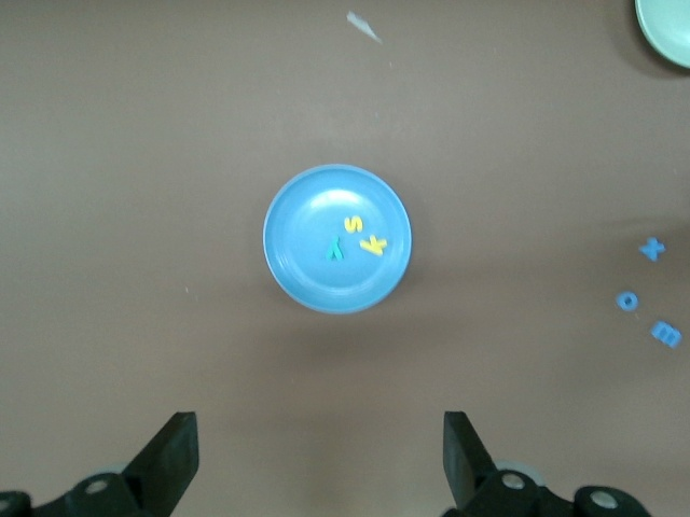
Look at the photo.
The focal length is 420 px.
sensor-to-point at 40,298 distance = 24 in
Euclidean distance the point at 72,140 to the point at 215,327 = 13 in
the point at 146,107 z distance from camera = 22 in
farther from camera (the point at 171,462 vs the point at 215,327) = the point at 215,327
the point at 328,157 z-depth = 22 in
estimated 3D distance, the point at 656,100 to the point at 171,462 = 27 in
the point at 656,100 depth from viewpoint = 21 in
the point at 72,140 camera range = 22 in
